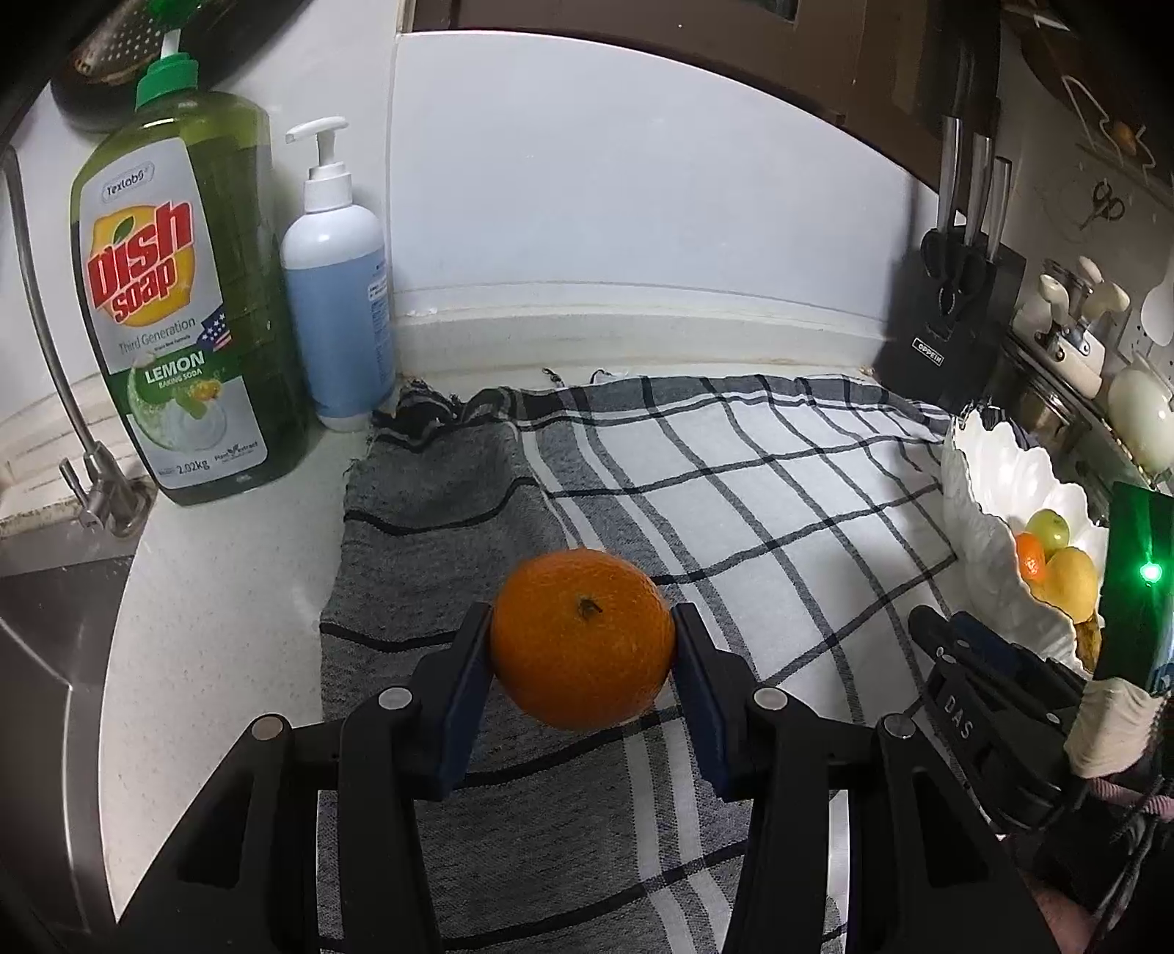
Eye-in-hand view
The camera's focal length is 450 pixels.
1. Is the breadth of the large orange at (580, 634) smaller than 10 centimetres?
Yes
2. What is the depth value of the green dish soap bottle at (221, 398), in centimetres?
16.6 centimetres
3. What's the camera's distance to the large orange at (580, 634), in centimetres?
9.3 centimetres
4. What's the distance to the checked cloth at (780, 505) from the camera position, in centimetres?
25.5 centimetres
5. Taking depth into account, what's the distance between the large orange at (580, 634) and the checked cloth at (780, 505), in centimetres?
20.4 centimetres
